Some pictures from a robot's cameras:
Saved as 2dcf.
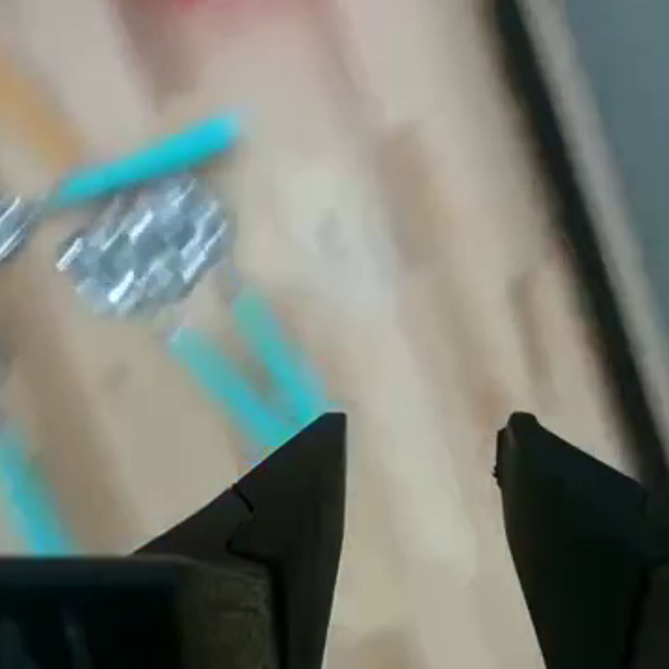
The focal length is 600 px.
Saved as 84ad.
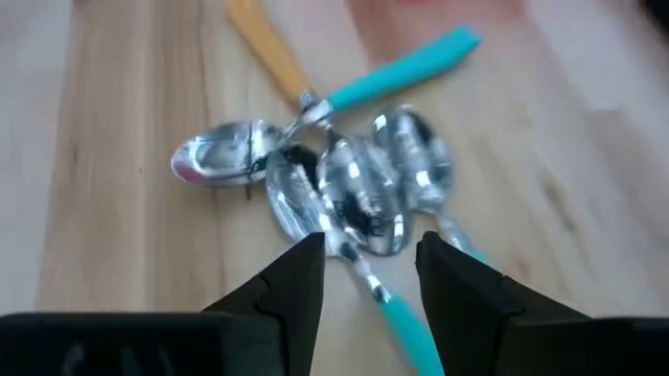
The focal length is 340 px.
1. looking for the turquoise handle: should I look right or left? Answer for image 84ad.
Right
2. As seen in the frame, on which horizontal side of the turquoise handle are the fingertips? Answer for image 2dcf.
Right
